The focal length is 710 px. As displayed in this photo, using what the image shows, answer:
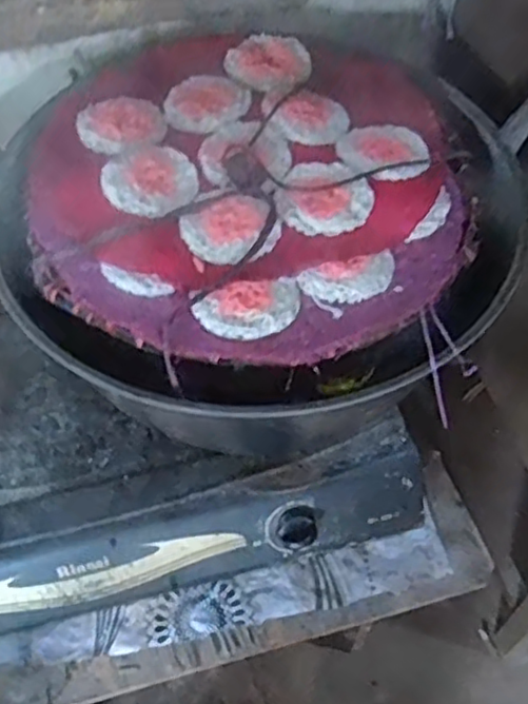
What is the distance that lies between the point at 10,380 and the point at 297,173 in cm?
38.3

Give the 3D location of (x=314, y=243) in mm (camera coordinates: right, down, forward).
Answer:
(40, -84, 579)

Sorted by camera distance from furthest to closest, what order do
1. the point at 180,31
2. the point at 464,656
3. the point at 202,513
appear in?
the point at 464,656, the point at 180,31, the point at 202,513

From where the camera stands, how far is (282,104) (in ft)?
2.20

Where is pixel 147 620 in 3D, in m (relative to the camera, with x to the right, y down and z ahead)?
(-0.123, 0.283, 0.719)

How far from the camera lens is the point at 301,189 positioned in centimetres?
61.6

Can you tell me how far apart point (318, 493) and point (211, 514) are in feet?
0.36

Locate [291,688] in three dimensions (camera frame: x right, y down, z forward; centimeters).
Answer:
(4.3, 53.2, 107.2)

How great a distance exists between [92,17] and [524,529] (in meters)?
0.91

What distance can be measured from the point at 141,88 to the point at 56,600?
1.654 ft

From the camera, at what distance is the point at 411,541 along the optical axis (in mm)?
768

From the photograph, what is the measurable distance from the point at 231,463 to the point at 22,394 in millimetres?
244

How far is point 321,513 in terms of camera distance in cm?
70.1

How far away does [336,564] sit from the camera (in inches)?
29.68

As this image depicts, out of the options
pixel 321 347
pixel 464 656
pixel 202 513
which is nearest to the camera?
pixel 321 347

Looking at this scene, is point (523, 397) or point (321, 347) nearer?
point (321, 347)

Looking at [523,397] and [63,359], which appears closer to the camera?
[63,359]

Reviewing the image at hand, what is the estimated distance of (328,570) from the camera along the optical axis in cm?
74.9

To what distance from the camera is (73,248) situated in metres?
0.57

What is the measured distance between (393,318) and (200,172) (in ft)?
0.72

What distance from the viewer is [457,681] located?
1085 millimetres

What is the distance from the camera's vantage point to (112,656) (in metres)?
0.70
